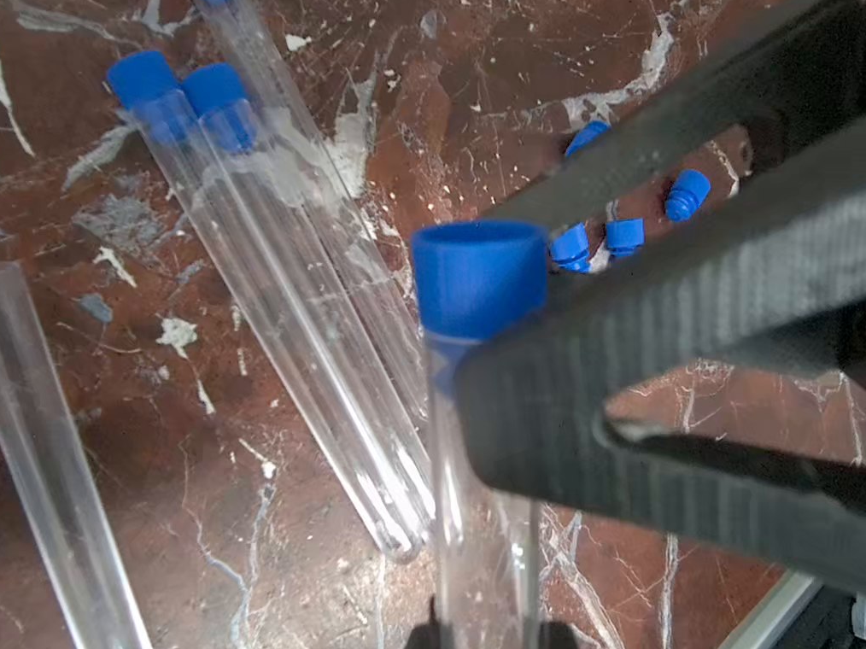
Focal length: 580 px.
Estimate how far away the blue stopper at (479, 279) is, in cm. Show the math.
True size: about 1.5 cm
Endpoints: (417, 287), (547, 271)
Size in the image = sqrt((547 - 417)^2 + (287 - 271)^2) = 131 px
Distance = focal length * true size / size in the image = 580 * 1.5 / 131 = 6.6 cm
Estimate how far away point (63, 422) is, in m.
0.151
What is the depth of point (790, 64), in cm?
9.6
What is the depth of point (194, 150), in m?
0.165
